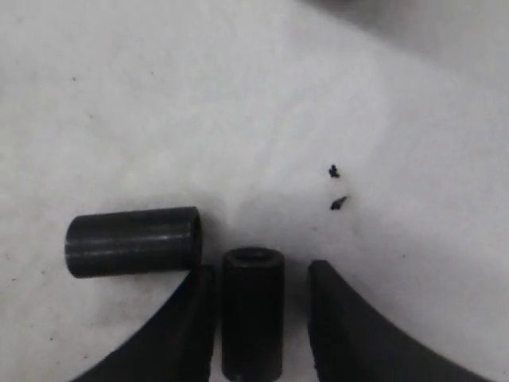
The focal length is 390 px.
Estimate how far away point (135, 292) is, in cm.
11.8
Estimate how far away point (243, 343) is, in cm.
10.6
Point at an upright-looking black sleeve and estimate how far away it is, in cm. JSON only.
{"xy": [252, 309], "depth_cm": 10.4}
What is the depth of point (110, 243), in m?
0.105
